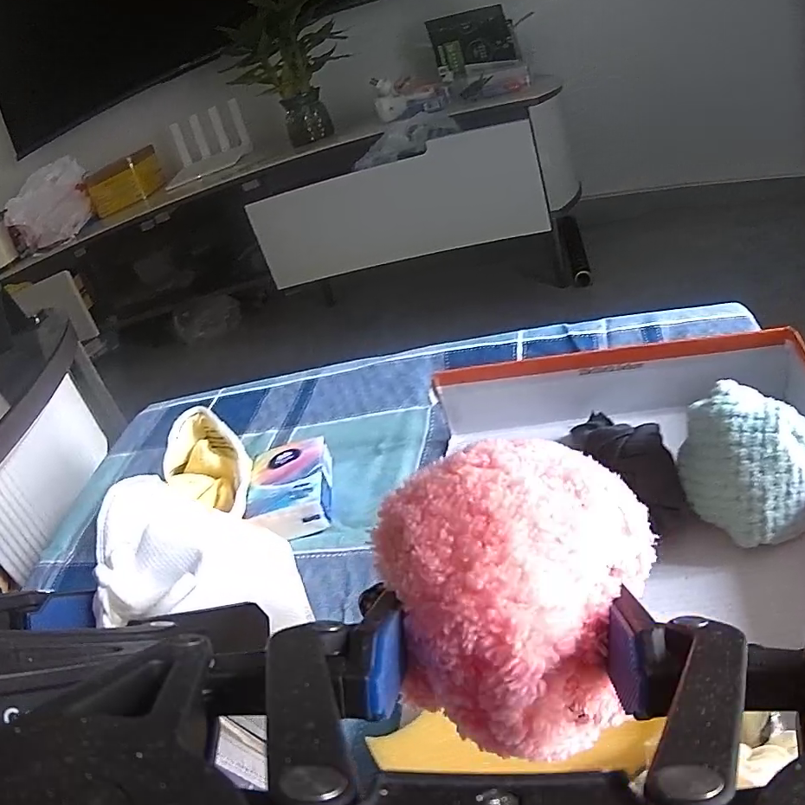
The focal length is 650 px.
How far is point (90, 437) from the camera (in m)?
0.794
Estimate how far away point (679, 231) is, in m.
1.491
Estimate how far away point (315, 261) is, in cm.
125.9
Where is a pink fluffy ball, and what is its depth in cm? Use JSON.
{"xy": [515, 571], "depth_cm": 11.2}
